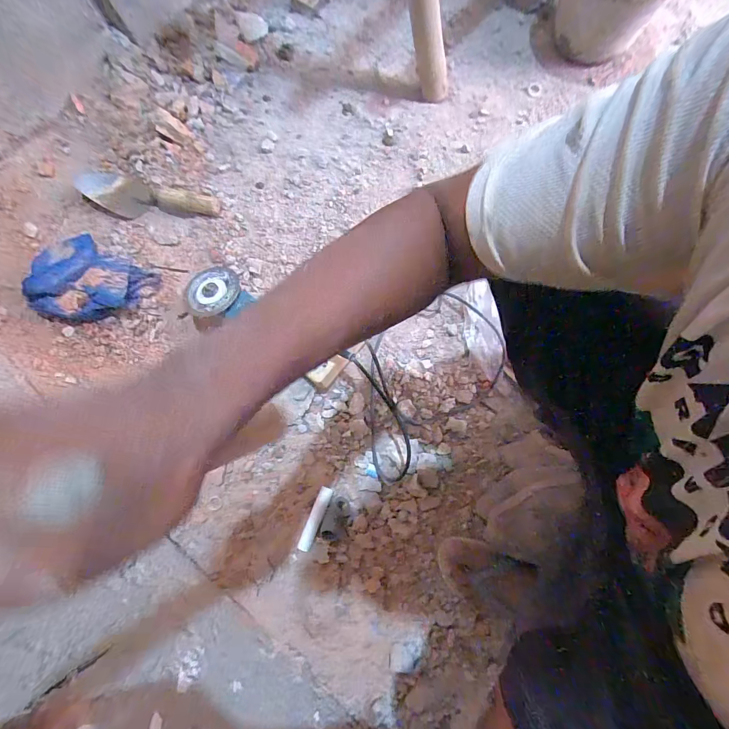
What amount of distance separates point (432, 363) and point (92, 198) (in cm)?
77.8

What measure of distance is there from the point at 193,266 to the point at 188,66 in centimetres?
47.6

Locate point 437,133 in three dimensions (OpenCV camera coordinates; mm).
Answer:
(154, -484, 765)

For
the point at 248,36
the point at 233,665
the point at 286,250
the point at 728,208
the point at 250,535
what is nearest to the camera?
the point at 728,208

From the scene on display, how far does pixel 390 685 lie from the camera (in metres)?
0.566

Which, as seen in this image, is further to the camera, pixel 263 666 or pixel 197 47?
pixel 197 47

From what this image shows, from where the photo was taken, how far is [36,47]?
735mm

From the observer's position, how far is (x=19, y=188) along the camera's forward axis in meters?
0.840

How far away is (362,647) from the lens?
22.64 inches

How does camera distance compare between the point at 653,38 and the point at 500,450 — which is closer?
the point at 500,450

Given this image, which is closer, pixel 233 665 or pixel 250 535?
pixel 233 665

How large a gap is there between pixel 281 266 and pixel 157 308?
0.254 meters

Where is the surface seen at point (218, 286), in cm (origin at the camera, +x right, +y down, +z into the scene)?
(-26.3, -14.0, 65.7)

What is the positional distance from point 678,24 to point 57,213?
1421 mm

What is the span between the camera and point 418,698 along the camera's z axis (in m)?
0.568

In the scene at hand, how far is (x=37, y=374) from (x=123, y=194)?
40.4 cm

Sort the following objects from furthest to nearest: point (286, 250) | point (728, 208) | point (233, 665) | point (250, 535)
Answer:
point (286, 250) → point (250, 535) → point (233, 665) → point (728, 208)

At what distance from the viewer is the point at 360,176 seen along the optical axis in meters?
0.769

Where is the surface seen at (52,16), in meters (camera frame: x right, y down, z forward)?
(-0.611, -0.683, 0.717)

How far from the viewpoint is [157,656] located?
0.409 m

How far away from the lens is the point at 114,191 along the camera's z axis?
0.775 metres

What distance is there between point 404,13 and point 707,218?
927 millimetres

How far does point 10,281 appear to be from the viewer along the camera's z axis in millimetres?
797
